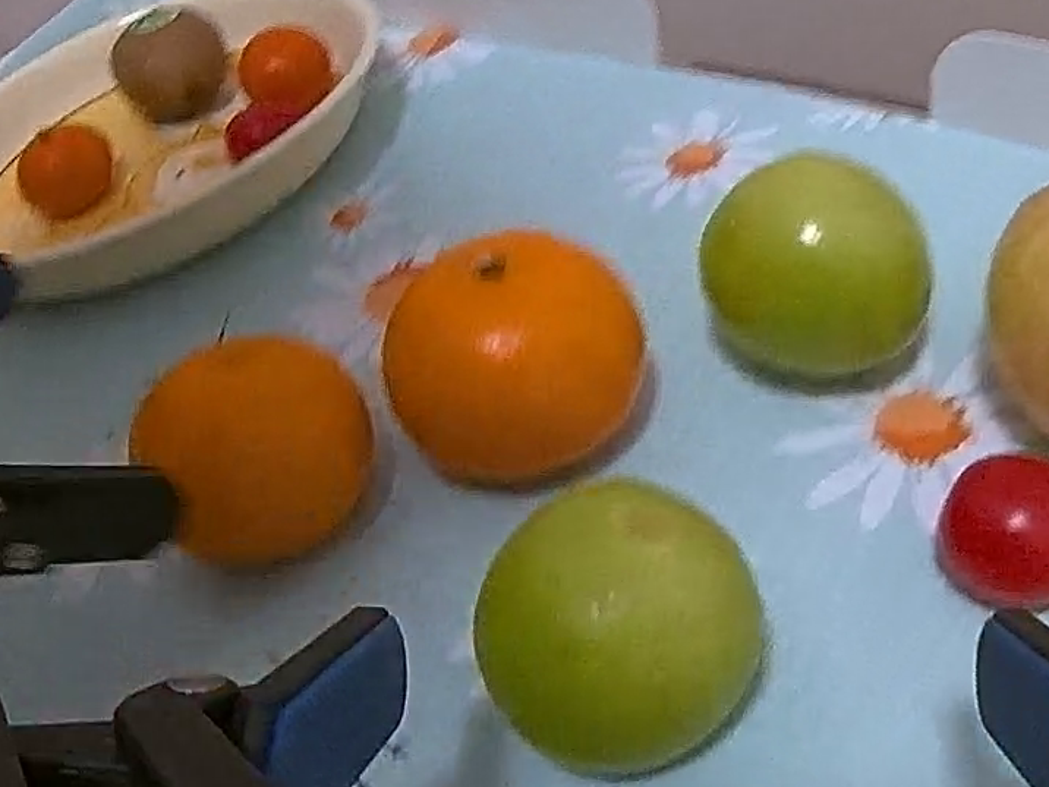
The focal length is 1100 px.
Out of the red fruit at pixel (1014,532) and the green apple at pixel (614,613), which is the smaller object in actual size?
The red fruit
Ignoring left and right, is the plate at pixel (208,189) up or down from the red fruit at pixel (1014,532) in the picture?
Up
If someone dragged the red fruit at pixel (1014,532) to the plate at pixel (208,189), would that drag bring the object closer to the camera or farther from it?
Farther
